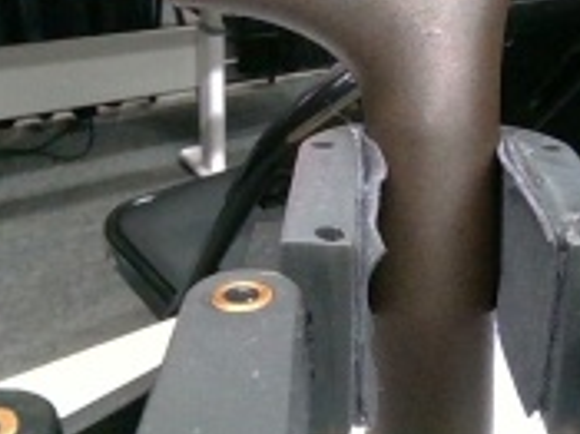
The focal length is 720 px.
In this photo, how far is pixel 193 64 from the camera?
69.14 inches

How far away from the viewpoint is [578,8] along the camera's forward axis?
588mm

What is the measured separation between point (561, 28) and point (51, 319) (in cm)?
112.7

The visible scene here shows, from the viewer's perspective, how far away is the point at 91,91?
1.65 m

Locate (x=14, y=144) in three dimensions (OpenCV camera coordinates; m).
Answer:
(-0.730, -0.199, 2.035)

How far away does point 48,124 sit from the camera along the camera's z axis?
2.14 m

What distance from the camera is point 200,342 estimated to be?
69mm

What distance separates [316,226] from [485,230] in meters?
0.03

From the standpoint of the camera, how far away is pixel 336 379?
3.28 inches

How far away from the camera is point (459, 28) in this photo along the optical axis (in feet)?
0.31

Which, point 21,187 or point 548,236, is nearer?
point 548,236

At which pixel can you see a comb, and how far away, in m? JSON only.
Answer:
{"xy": [435, 289], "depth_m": 0.100}

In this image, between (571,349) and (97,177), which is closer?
(571,349)

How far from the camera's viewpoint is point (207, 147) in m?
1.76

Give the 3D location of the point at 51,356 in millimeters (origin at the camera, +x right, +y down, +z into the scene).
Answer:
(-413, 244, 1338)

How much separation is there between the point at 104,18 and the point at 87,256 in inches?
26.53

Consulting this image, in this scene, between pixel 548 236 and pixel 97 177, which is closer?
pixel 548 236

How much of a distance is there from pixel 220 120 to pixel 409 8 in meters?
1.66
